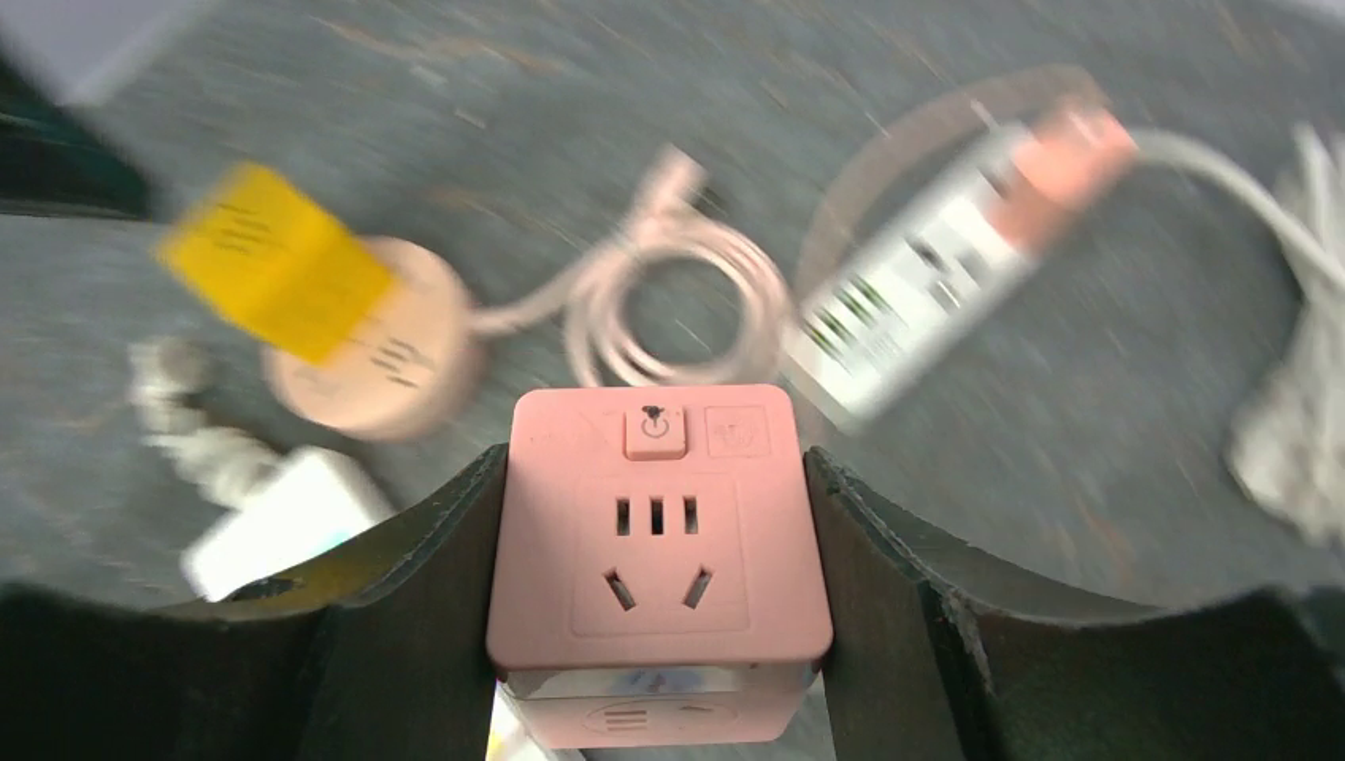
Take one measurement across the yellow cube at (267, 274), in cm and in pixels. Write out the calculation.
Actual size ≈ 5.9 cm
Edges: (227, 320), (325, 211)
Apparent size = sqrt((325 - 227)^2 + (320 - 211)^2) = 147 px
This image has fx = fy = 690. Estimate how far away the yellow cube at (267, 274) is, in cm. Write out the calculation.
Depth = focal length * actual size / apparent size = 690 * 5.9 / 147 = 27.7 cm
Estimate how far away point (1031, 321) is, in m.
0.319
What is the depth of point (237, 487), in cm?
31.9
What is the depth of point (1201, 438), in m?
0.292
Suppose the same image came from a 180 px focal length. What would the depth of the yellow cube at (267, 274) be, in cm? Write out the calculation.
Depth = focal length * actual size / apparent size = 180 * 5.9 / 147 = 7.2 cm
